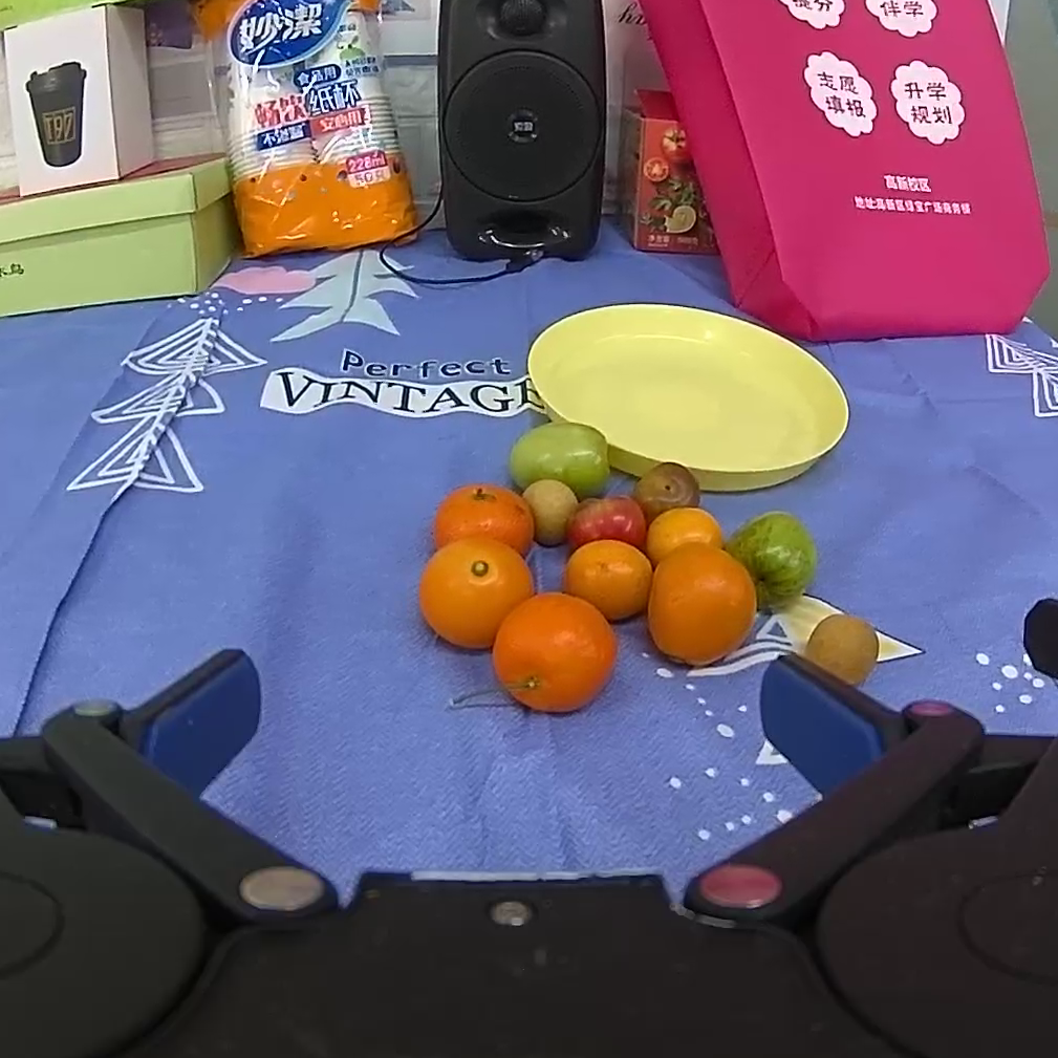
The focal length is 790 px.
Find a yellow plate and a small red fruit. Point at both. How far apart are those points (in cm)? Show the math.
Yellow plate: at (689, 393), depth: about 46.9 cm
Small red fruit: at (607, 521), depth: about 33.6 cm
Gap across the image: about 9.8 cm
Depth gap = 46.9 - 33.6 = 13.3 cm
Total distance = sqrt(gap across the image^2 + depth gap^2) = sqrt(9.8^2 + 13.3^2) = 16.5 cm
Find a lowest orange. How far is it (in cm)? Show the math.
Position in the image: (555, 652)
Edges: (507, 614), (600, 692)
Size in pixels = sqrt((600 - 507)^2 + (692 - 614)^2) = 121 px
Real size: about 4.2 cm
Distance = focal length * real size / size in pixels = 790 * 4.2 / 121 = 27.4 cm
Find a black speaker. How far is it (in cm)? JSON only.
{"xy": [521, 115], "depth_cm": 57.8}
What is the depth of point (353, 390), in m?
0.462
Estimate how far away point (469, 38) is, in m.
0.548
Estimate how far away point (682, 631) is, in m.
0.283
